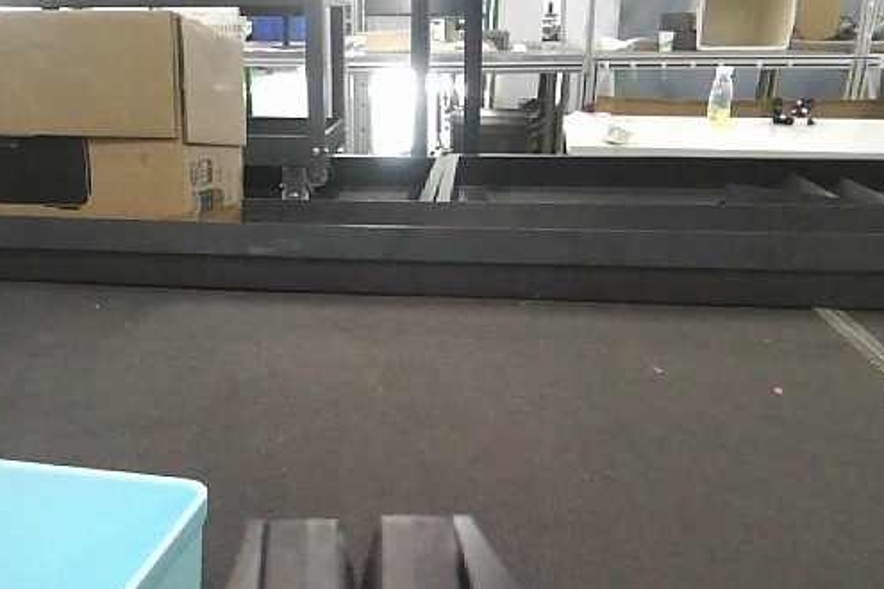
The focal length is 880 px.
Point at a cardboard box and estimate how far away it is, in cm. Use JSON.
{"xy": [25, 113], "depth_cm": 100.5}
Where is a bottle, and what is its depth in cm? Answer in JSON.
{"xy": [717, 107], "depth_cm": 231.0}
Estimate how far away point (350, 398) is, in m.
0.743
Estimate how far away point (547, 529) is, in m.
0.562
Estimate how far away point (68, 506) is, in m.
0.440
